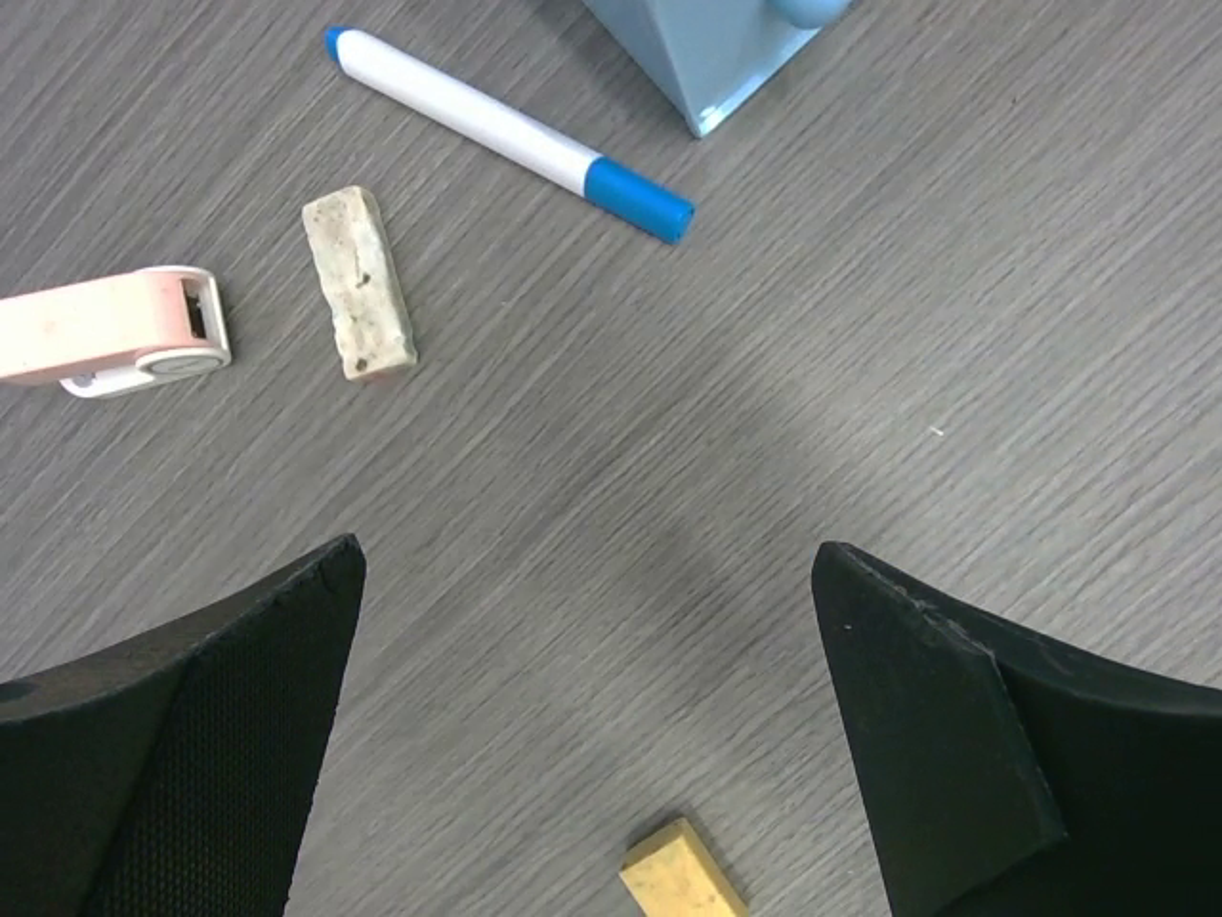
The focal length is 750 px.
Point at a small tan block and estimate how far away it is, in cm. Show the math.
Location: (346, 234)
Edges: (334, 193), (384, 373)
Span in pixels = sqrt((384 - 334)^2 + (373 - 193)^2) = 187 px
Real span: about 5.5 cm
Distance = focal length * real span / span in pixels = 750 * 5.5 / 187 = 22.1 cm
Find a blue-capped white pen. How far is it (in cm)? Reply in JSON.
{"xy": [363, 56], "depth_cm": 21.6}
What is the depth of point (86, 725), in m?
0.068
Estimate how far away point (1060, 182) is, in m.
0.191
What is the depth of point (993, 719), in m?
0.084
